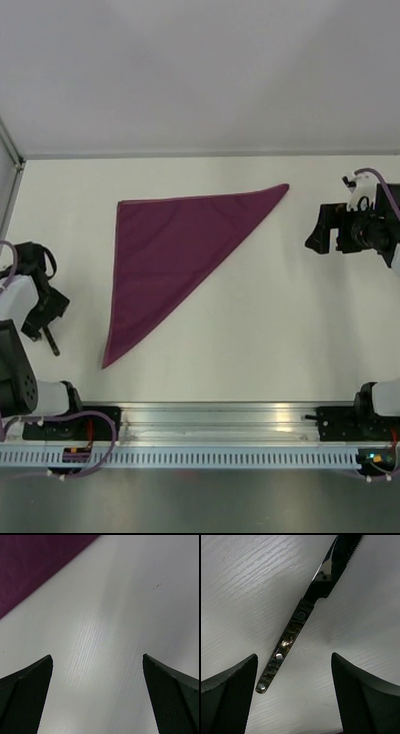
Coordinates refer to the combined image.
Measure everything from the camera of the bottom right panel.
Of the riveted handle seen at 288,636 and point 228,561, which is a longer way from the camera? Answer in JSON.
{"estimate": "riveted handle seen at 288,636"}
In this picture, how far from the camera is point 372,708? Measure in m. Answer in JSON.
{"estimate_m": 0.070}
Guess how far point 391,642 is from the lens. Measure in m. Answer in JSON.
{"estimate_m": 0.153}
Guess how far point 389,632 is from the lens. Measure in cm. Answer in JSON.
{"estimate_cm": 14.8}
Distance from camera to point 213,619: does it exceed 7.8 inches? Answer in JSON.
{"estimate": false}
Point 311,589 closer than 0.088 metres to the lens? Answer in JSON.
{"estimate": false}
